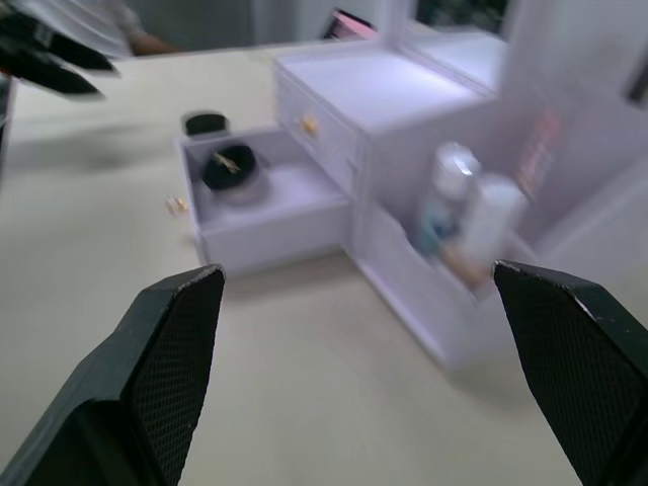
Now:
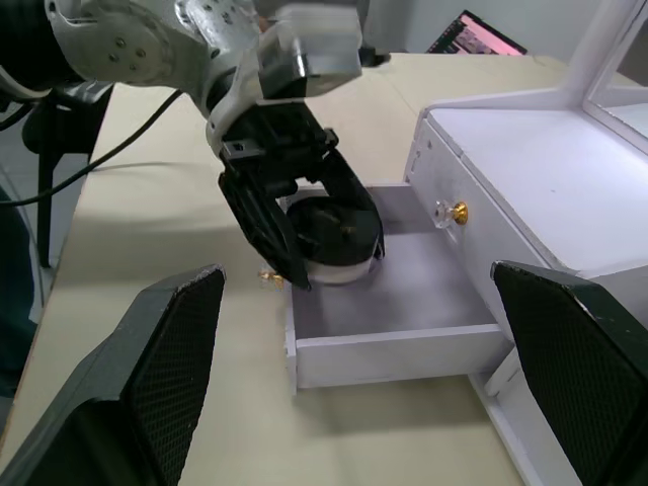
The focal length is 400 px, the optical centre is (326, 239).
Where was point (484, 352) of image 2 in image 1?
[346, 224]
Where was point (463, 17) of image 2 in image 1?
[334, 12]
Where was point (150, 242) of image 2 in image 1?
[74, 208]
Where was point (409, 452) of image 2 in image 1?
[304, 302]
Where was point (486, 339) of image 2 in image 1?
[343, 211]
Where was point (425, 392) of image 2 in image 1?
[314, 266]
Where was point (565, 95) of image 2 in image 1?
[381, 42]
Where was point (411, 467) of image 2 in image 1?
[306, 310]
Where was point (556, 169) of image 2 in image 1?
[369, 86]
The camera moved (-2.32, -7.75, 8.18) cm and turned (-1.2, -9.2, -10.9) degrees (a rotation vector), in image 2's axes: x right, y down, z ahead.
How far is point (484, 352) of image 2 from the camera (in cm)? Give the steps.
Match in image 1: (346, 224)
Lens distortion: small
Without the rotation = (346, 224) rotated by (1.2, 9.2, 10.9) degrees = (415, 226)
Disparity in y = 226 - 352 = -126 px
Pixels from centre = 226 - 239 = -13 px
Depth = (focal length * move down - pixels from centre * move ahead) / disparity = (400 * (-7.75) - (-13) * 8.18) / (-126) = (-3100 - (-106.34)) / (-126) = -2993.66 / (-126) = 23.8 cm
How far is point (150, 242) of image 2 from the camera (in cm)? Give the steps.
Match in image 1: (74, 208)
Lens distortion: small
Without the rotation = (74, 208) rotated by (1.2, 9.2, 10.9) degrees = (165, 165)
Disparity in y = 165 - 242 = -77 px
Pixels from centre = 165 - 239 = -74 px
Depth = (focal length * move down - pixels from centre * move ahead) / disparity = (400 * (-7.75) - (-74) * 8.18) / (-77) = (-3100 - (-605.32)) / (-77) = -2494.68 / (-77) = 32.4 cm
